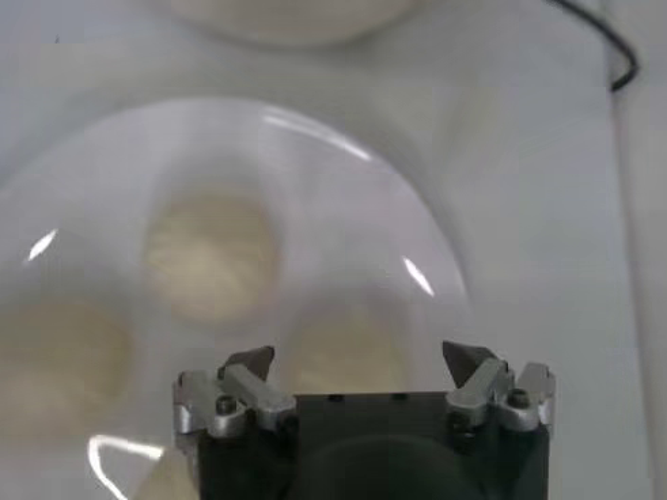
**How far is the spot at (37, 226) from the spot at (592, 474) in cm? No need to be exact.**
That's roughly 41cm.

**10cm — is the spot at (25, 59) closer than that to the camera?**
no

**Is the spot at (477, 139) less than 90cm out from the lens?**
yes

